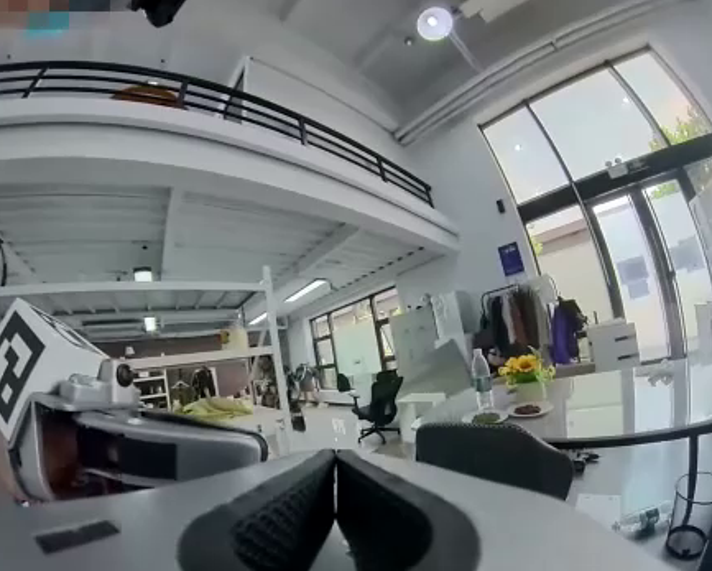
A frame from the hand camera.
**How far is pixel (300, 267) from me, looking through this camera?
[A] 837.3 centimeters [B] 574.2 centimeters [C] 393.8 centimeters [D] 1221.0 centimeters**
[C] 393.8 centimeters

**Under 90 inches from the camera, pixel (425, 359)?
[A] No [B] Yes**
[A] No

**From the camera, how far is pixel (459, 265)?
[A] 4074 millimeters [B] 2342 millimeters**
[A] 4074 millimeters

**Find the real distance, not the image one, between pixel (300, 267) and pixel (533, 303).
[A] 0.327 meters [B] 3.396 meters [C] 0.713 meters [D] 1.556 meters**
[B] 3.396 meters

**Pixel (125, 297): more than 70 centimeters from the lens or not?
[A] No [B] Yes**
[B] Yes

